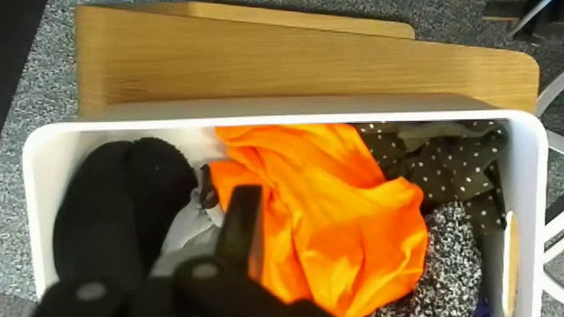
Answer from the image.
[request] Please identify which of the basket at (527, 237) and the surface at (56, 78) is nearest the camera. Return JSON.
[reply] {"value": "basket at (527, 237)"}
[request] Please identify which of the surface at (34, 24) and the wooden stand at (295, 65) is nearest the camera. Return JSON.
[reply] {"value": "wooden stand at (295, 65)"}
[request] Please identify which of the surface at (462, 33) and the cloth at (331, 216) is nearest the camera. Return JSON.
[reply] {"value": "cloth at (331, 216)"}
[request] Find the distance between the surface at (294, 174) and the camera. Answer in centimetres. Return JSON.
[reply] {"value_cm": 57}
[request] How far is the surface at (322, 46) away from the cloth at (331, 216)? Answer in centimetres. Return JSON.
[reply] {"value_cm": 16}
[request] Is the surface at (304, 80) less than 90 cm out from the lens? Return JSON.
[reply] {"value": true}
